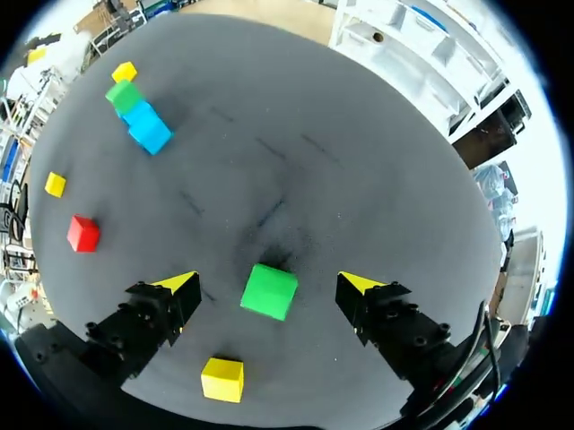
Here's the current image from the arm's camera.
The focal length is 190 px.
If I drew a straight line from the spot at x=276, y=155 to the green cube at x=268, y=291, how long would it be?
A. 0.416 meters
B. 0.110 meters
C. 0.267 meters
D. 0.172 meters
Answer:
B. 0.110 meters
Find the distance between the green cube at x=268, y=291 and the camera.
A. 0.472 meters
B. 0.226 meters
C. 0.108 meters
D. 0.052 meters
Answer:
C. 0.108 meters
What's the camera's distance to the spot at x=414, y=189?
A. 0.691 meters
B. 0.328 meters
C. 0.156 meters
D. 1.456 meters
Answer:
C. 0.156 meters
Judging from the image, how far is the spot at x=341, y=213 from the spot at x=135, y=290?
A. 0.150 meters
B. 0.258 meters
C. 0.445 meters
D. 0.767 meters
Answer:
A. 0.150 meters
